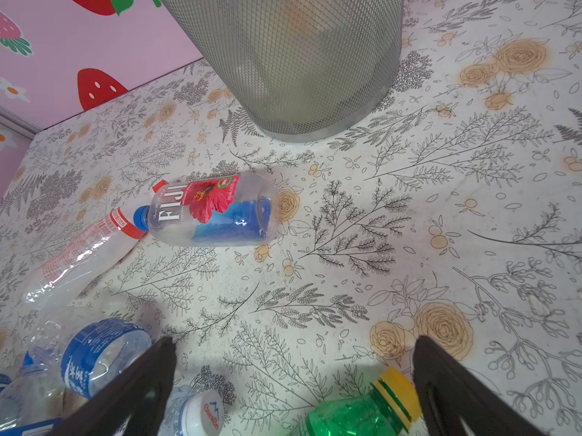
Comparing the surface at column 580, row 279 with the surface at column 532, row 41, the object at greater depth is the surface at column 532, row 41.
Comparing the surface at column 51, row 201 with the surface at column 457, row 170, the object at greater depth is the surface at column 51, row 201.
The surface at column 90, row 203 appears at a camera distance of 44 centimeters.
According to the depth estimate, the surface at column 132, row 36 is 49 centimeters from the camera.
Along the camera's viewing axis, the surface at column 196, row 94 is 44 centimeters out.
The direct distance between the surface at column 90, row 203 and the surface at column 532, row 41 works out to 65 centimeters.
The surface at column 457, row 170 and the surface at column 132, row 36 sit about 62 centimeters from each other.
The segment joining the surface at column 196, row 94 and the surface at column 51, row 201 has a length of 36 centimeters.
